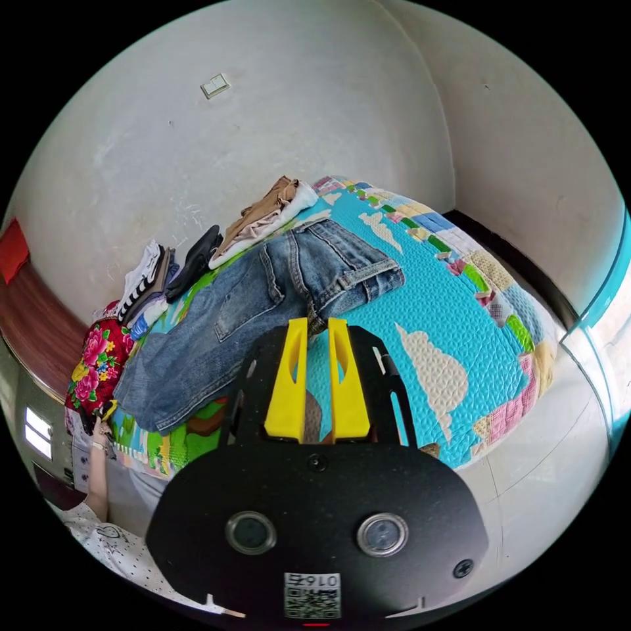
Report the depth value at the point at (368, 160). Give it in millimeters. Somewhere near 885 millimeters.
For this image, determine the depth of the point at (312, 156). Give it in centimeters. Maybe 83.6 centimeters.
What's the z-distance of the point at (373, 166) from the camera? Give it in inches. Somewhere near 36.1 inches.
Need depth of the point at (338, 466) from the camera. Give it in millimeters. About 44 millimeters from the camera.
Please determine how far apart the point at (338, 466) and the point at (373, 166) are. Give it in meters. Estimated: 1.408 meters.
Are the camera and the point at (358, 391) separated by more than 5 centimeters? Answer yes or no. yes
